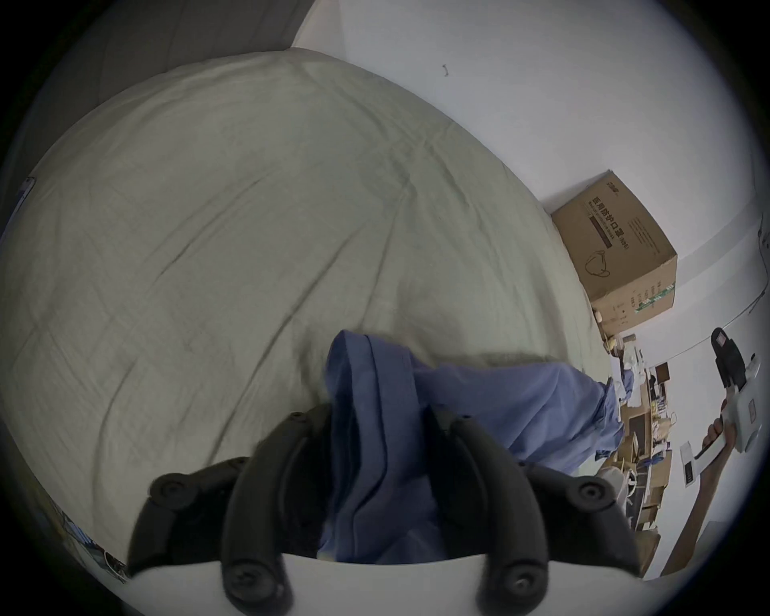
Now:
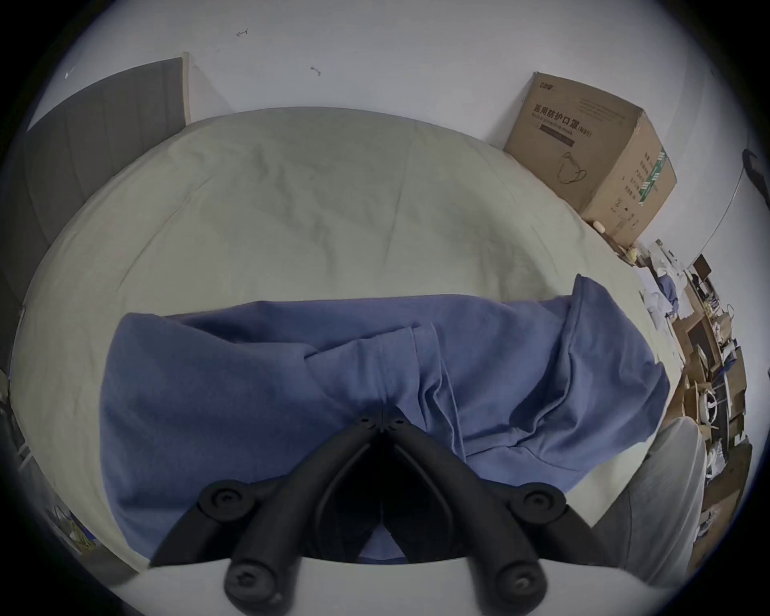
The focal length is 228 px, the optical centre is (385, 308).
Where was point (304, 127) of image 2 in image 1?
[447, 138]
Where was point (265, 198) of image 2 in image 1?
[490, 248]
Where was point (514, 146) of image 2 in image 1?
[560, 218]
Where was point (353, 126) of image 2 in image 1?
[478, 158]
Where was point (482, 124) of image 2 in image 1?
[545, 188]
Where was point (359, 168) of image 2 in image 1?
[515, 236]
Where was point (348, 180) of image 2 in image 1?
[517, 251]
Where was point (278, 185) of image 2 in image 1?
[488, 233]
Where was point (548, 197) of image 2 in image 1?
[577, 284]
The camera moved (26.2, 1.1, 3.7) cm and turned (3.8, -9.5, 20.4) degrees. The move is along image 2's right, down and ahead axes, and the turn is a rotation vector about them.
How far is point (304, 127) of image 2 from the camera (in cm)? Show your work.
Match in image 1: (447, 138)
Lens distortion: too large to triangulate
Depth ~ 40.2 cm
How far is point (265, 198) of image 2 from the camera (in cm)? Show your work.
Match in image 1: (490, 248)
Lens distortion: too large to triangulate
Depth ~ 20.1 cm
